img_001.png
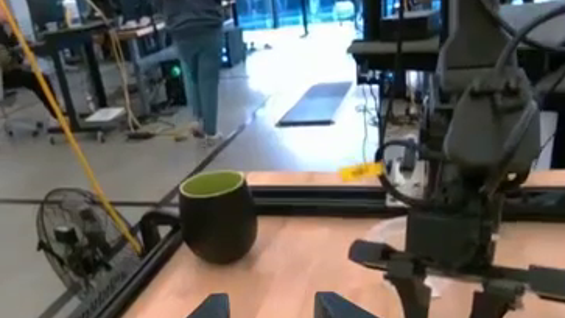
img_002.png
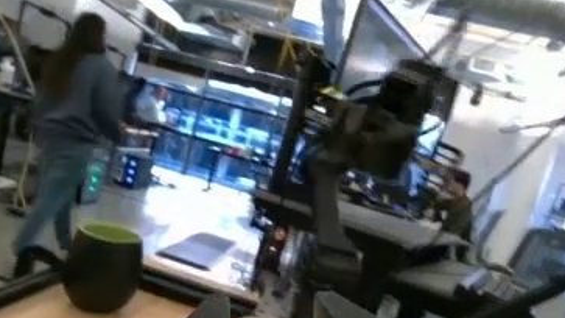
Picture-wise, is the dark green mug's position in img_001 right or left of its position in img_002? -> right
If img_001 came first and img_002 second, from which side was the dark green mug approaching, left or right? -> right
